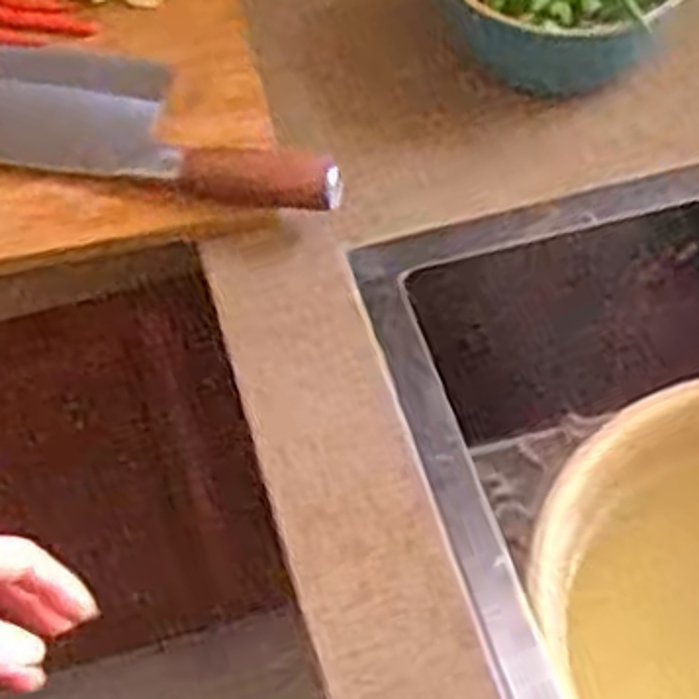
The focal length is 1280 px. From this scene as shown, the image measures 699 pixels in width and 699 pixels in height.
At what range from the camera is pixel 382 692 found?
60.2 cm

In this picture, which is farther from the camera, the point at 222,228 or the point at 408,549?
the point at 222,228

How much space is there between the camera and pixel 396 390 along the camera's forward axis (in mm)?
686

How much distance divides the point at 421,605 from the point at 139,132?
1.054 feet

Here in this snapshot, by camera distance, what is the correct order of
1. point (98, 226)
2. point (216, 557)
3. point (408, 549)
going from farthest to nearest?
point (216, 557) → point (98, 226) → point (408, 549)

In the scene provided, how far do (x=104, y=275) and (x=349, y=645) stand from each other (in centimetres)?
27.7

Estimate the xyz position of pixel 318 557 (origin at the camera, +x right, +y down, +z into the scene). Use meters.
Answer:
(-0.015, 0.101, 0.628)

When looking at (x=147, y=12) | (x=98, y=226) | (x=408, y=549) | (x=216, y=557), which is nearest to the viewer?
(x=408, y=549)

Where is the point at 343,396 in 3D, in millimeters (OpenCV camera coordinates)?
(-3, 25, 688)

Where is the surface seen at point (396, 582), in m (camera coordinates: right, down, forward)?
(0.023, 0.113, 0.626)

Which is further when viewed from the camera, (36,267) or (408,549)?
(36,267)

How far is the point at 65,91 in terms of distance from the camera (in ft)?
2.545

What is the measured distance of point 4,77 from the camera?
0.789 meters

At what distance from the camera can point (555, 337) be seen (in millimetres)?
817

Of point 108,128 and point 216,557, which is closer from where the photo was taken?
point 108,128

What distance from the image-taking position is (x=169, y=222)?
2.406 feet

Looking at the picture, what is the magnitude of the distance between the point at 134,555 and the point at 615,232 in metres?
0.506

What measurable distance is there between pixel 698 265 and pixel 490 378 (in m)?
0.150

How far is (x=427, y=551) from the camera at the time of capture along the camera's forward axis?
2.070ft

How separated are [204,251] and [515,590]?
26.3cm

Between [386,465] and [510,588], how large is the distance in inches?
3.40

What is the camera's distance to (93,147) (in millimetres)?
744

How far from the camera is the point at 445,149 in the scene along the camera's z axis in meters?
0.801
